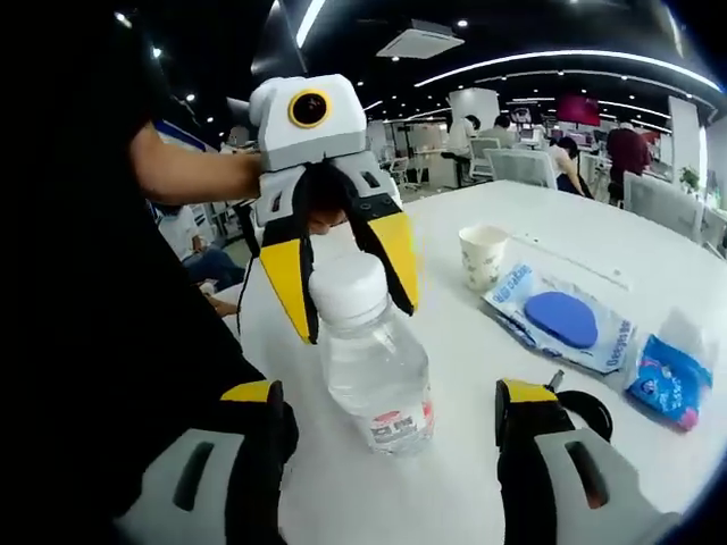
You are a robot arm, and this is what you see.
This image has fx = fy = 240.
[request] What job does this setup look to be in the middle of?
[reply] Handling a bottle on a table.
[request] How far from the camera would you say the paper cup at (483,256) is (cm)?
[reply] 31.6 centimetres.
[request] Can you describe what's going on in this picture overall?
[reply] A fisheye view shows a clear bottle with a white cap on a white table, with a white, black and yellow gripper over its top and another gripper's jaws in the foreground. A paper cup, a pack with a blue oval on it and a smaller blue packet sit nearby. Behind the table is an office with a dark ceiling, strip lights, chairs and several people.
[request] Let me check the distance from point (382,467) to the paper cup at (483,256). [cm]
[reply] 28.7 centimetres.
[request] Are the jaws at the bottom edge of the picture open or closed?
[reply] Open, spread wide apart.
